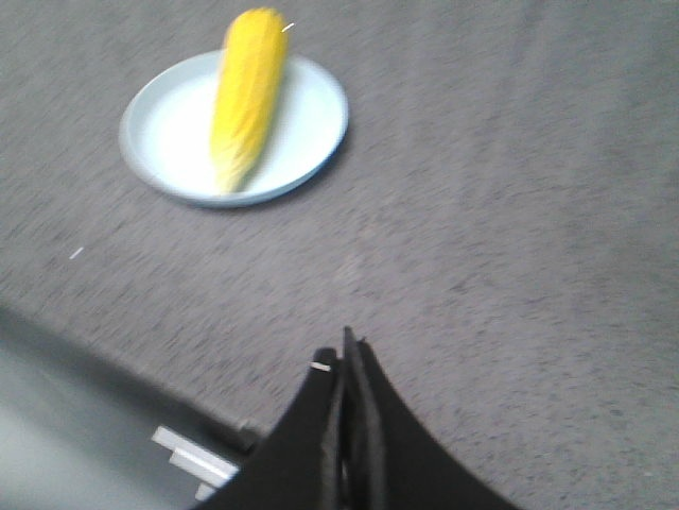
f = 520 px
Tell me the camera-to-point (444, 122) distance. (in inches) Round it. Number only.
19

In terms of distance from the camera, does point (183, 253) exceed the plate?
No

